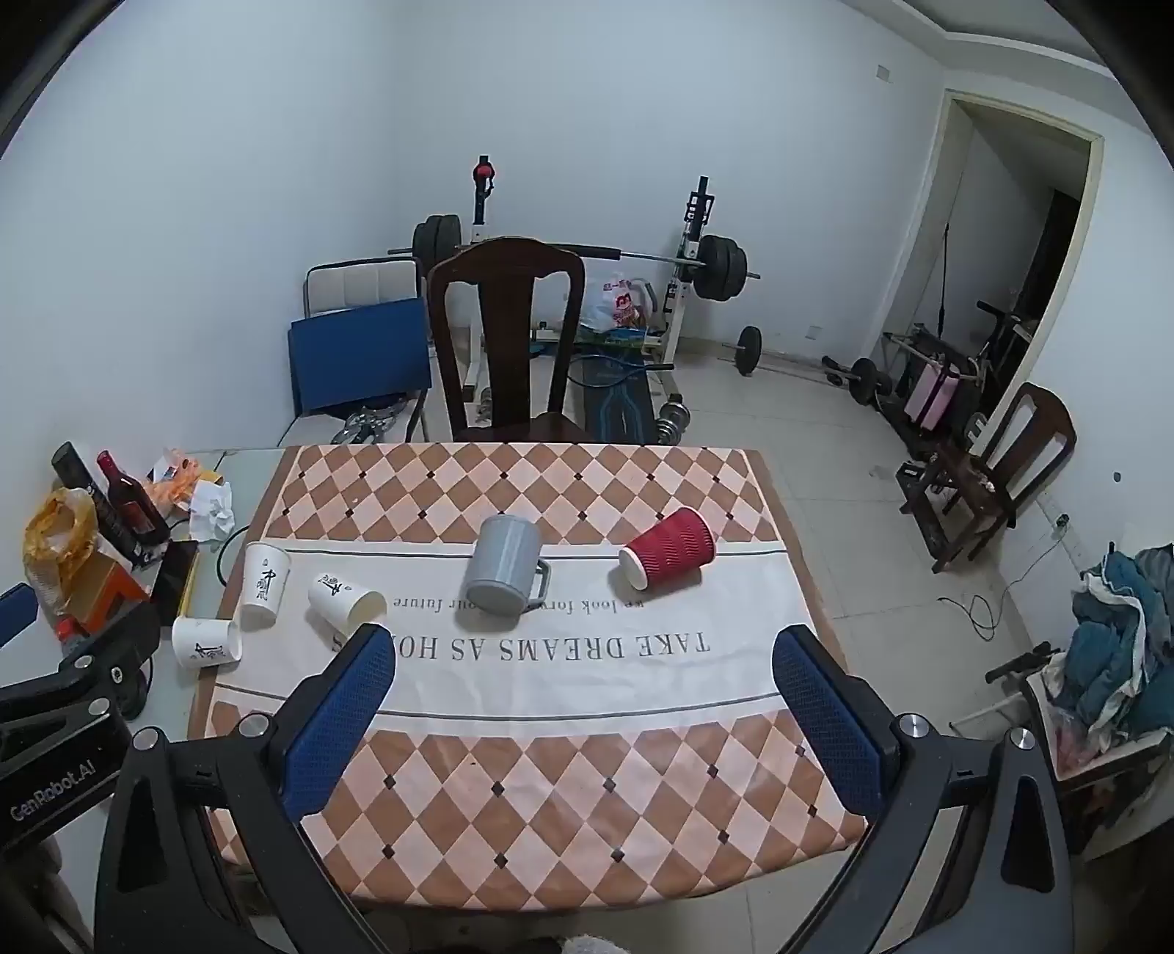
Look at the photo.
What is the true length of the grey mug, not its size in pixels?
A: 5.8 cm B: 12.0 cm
B
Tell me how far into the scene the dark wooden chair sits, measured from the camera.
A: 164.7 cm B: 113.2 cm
B
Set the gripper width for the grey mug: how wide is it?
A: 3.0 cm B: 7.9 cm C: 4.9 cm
B
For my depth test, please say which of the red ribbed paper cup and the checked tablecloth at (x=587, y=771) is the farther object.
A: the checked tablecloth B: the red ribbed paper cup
B
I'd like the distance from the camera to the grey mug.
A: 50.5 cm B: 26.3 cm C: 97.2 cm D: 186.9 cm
A
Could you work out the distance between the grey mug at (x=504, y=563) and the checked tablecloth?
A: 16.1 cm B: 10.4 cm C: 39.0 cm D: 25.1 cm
D
